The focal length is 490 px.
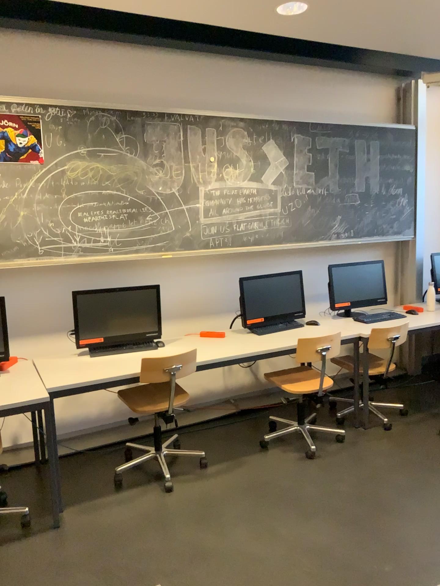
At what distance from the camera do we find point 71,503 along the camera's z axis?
2773 millimetres

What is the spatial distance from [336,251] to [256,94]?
1.54m

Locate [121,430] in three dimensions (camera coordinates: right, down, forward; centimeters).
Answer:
(-72, 106, 358)

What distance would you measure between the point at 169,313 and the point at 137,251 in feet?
2.22

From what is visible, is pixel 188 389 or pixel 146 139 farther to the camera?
pixel 188 389

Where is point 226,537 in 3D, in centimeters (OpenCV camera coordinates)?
(4, 125, 243)

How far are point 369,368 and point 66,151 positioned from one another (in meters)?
2.69

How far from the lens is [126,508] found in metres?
2.72

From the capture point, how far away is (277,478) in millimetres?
2971

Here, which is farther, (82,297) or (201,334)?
(201,334)

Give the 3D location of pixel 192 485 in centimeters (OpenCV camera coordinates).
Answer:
(-16, 119, 292)

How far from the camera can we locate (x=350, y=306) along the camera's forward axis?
4258 mm

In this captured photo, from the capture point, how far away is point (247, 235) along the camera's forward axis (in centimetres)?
384

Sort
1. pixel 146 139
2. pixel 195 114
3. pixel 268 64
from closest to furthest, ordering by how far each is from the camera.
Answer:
pixel 146 139 → pixel 195 114 → pixel 268 64

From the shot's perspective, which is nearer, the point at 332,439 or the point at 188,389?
the point at 332,439

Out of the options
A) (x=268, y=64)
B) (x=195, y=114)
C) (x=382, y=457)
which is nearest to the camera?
(x=382, y=457)

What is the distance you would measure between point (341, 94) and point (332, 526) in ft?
11.8

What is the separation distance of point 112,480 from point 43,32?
9.54ft

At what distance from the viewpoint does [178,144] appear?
352 cm

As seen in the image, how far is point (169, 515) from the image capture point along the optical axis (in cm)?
264

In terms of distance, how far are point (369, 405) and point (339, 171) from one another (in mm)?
1967

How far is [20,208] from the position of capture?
3.08 m

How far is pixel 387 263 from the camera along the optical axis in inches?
182
